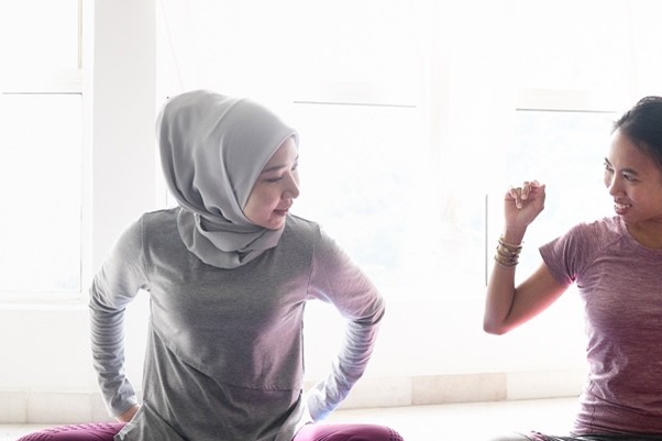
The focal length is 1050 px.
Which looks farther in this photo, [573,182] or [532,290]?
[573,182]

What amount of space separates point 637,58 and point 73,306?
222cm

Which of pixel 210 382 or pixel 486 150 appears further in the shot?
pixel 486 150

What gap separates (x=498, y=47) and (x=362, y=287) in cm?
158

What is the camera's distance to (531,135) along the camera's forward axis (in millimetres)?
4071

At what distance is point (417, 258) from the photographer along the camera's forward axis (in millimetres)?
3805

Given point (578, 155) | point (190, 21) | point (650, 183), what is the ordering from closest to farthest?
point (650, 183)
point (190, 21)
point (578, 155)

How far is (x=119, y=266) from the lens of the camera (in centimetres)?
243

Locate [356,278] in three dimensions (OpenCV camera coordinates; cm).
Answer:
(6, 13, 239)

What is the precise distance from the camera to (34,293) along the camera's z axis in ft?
12.6

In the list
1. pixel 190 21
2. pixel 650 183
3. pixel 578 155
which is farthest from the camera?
pixel 578 155

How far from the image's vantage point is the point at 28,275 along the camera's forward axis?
3.87 meters

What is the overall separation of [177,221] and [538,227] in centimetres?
208

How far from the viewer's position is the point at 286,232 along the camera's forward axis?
2388mm

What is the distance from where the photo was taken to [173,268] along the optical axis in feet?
7.73

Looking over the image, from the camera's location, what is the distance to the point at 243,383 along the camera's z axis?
7.69 feet

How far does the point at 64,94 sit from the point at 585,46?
1969 millimetres

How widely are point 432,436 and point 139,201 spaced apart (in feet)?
4.06

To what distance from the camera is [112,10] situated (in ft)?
11.7

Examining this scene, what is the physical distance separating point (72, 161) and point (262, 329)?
1753 millimetres

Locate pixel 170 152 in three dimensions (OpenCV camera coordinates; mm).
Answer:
(-348, -152, 2380)

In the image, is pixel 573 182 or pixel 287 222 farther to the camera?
pixel 573 182

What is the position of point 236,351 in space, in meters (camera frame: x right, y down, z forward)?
(-0.20, 0.28, 2.33)
